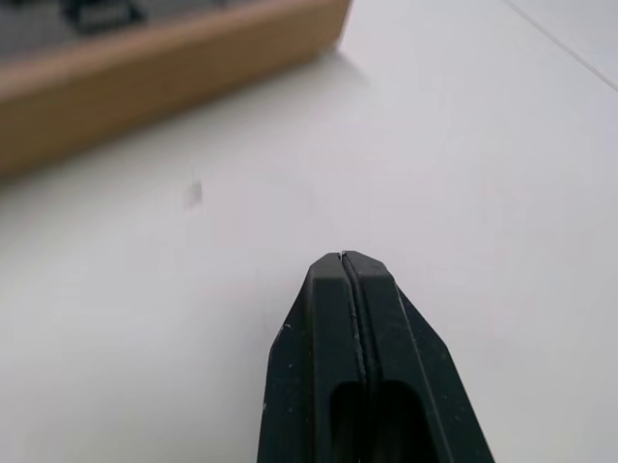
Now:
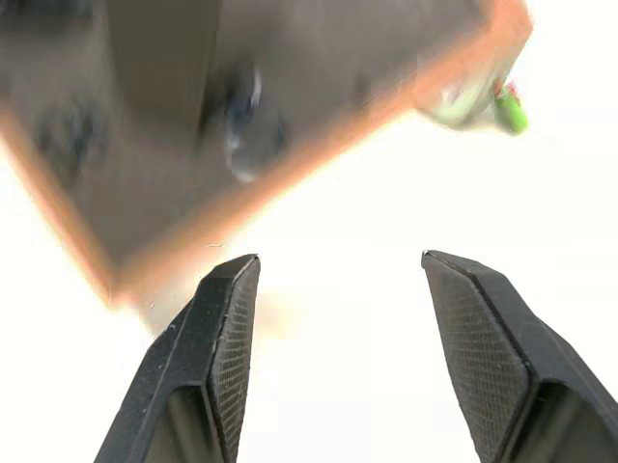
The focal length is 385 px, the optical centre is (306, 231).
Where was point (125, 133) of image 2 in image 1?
out of view
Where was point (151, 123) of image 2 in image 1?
out of view
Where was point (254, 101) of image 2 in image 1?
out of view
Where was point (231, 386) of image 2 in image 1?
on the gripper
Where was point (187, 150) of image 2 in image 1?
out of view
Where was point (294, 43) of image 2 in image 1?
out of view
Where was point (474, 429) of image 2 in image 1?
on the gripper
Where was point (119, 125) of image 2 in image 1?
out of view
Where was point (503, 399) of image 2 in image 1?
on the gripper
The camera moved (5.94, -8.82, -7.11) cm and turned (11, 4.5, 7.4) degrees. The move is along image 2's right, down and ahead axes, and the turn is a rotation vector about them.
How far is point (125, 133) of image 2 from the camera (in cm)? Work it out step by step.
In image 1: out of view, so can't triangulate
Depth ≈ 13.7 cm
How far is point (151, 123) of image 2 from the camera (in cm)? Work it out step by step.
In image 1: out of view, so can't triangulate
Depth ≈ 13.3 cm
